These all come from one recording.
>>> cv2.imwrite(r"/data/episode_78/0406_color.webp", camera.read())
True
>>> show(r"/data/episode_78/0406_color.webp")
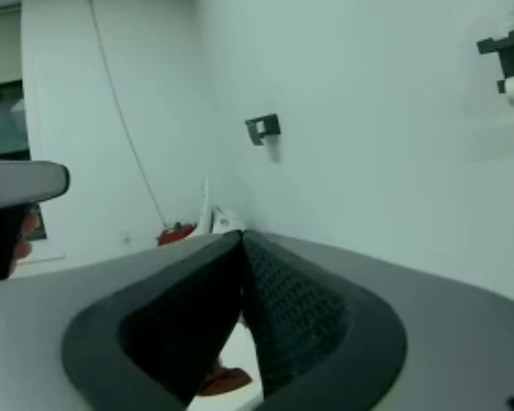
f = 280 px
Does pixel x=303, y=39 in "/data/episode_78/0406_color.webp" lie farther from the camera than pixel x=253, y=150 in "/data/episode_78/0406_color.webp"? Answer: no
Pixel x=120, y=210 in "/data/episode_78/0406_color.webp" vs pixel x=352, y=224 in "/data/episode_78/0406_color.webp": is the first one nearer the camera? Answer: no
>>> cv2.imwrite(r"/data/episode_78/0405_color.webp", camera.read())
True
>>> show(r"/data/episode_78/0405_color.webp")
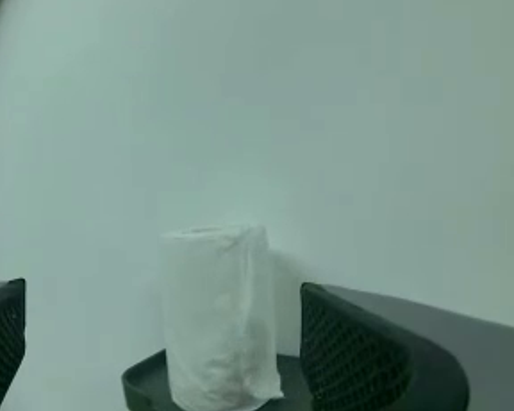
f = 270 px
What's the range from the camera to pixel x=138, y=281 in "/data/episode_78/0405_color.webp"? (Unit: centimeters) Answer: 27.1
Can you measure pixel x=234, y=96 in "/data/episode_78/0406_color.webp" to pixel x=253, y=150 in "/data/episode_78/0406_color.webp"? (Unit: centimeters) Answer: 36.4
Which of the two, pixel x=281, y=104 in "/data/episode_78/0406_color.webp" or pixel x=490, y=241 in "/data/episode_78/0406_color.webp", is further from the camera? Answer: pixel x=281, y=104 in "/data/episode_78/0406_color.webp"
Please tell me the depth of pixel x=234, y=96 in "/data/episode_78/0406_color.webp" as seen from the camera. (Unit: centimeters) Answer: 162.6
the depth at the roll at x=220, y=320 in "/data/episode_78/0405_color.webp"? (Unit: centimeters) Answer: 13.8
